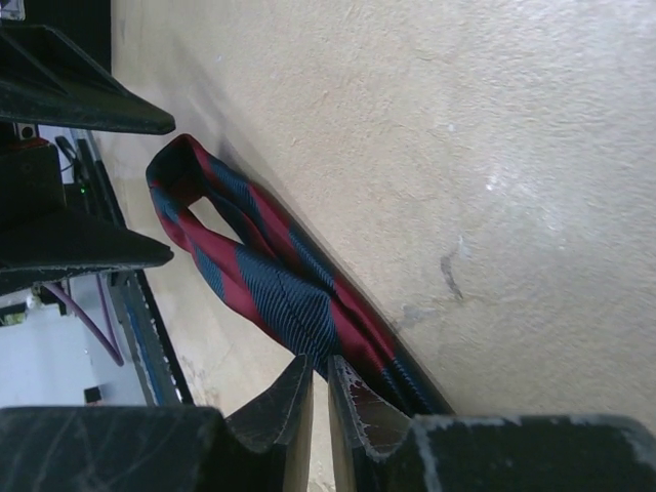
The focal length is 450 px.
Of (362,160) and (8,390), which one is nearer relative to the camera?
(362,160)

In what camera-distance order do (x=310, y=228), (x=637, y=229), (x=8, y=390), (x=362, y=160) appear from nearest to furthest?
(x=637, y=229), (x=362, y=160), (x=310, y=228), (x=8, y=390)

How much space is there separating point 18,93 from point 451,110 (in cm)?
16.2

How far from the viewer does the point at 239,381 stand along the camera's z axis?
24.6cm

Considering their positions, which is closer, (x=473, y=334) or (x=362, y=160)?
(x=473, y=334)

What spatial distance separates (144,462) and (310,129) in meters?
0.13

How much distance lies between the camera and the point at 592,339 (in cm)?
8.5

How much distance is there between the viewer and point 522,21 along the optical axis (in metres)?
0.09

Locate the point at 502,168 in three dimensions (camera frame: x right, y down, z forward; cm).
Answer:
(3.7, -1.7, 9.5)

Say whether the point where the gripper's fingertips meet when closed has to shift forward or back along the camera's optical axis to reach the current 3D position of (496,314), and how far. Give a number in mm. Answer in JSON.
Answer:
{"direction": "back", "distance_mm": 44}

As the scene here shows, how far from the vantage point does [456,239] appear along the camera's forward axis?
108mm

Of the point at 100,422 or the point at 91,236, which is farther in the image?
the point at 91,236

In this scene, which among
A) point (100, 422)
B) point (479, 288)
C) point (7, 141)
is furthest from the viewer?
point (7, 141)

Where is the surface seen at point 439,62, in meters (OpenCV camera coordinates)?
(0.026, -0.043, 0.105)

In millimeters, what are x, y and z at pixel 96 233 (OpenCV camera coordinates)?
(-122, -7, 232)

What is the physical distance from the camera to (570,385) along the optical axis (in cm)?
9.0

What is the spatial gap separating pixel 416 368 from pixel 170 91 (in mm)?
225

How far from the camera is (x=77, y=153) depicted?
558mm

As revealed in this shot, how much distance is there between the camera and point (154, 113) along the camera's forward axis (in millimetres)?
191

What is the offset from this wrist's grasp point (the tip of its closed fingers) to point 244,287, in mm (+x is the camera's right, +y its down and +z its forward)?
(-29, -22, 23)

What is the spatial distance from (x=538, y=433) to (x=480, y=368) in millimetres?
79

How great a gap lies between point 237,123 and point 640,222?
162mm

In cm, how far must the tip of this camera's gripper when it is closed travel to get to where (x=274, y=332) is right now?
2.4

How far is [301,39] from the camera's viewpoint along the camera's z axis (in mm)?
149

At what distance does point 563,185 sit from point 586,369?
36 millimetres

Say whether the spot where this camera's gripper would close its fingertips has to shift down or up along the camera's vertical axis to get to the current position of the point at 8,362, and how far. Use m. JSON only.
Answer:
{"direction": "down", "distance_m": 0.649}

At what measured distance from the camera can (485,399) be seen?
4.24 inches
